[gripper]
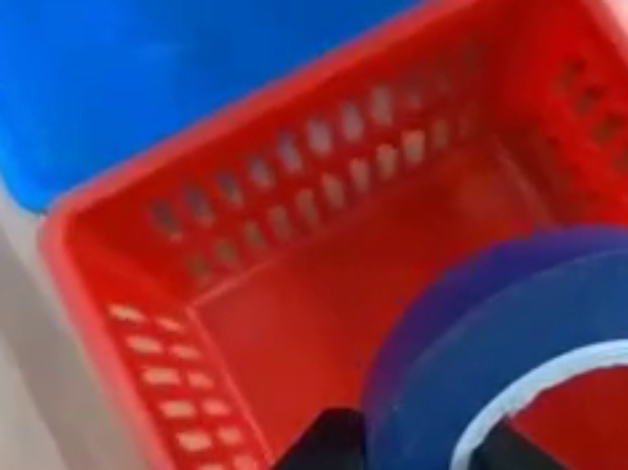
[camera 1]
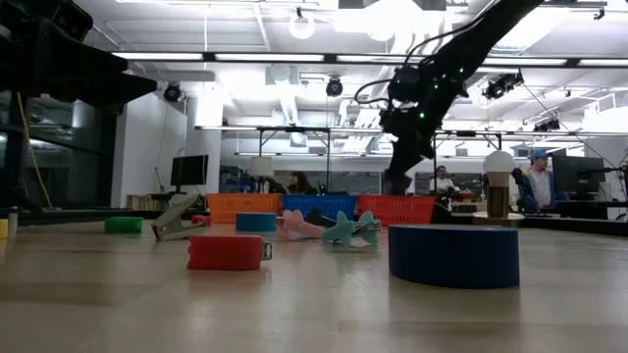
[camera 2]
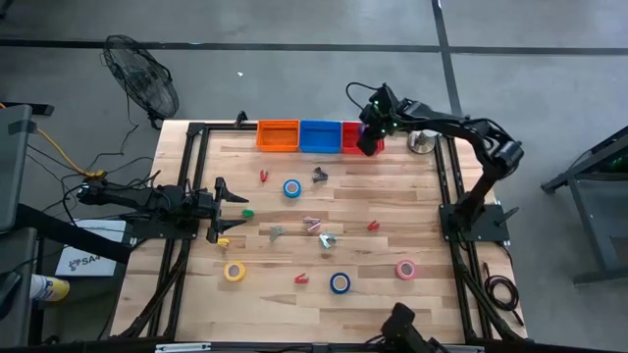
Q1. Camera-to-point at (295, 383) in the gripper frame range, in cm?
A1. 19.8cm

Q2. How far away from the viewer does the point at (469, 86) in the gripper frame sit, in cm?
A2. 18.7cm

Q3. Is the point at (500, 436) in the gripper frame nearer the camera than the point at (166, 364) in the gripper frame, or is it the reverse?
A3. the point at (500, 436) in the gripper frame

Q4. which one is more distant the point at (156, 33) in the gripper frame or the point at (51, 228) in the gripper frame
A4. the point at (156, 33) in the gripper frame

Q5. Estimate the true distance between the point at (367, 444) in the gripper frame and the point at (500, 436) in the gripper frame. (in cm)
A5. 1.5cm

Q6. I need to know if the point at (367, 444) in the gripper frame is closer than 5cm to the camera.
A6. no

